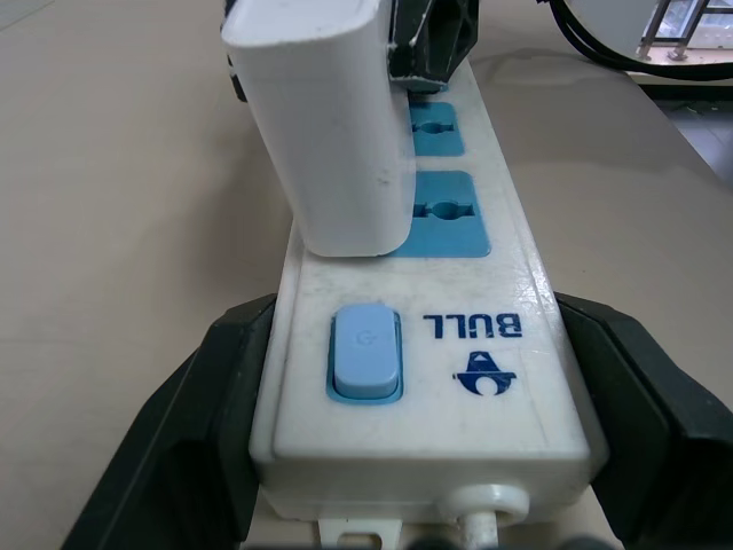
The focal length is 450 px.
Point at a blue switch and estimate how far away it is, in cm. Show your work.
Location: (364, 369)
Edges: (330, 354), (400, 354)
Apparent size = 400 - 330 = 70 px
Real size ~ 1.2 cm
Distance = focal length * real size / apparent size = 450 * 1.2 / 70 = 7.7 cm
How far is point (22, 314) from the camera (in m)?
0.12
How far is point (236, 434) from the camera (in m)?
0.07
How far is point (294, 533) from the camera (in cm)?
9.0
